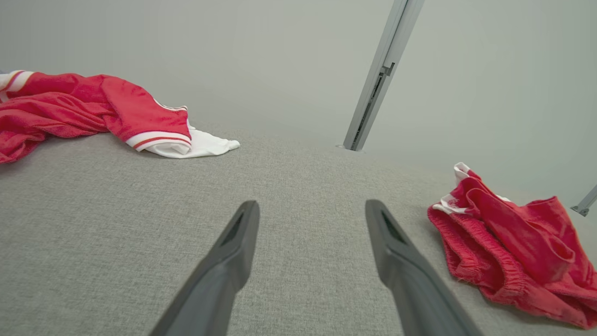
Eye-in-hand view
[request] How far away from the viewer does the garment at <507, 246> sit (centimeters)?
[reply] 22.7 centimeters.
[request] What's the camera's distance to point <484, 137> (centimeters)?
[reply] 83.8 centimeters.
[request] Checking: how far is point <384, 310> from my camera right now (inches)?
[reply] 7.8 inches.
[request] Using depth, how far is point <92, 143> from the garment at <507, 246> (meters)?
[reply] 0.448 meters.
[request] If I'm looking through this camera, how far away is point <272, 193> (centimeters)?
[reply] 29.5 centimeters.
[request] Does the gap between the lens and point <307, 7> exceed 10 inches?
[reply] Yes.
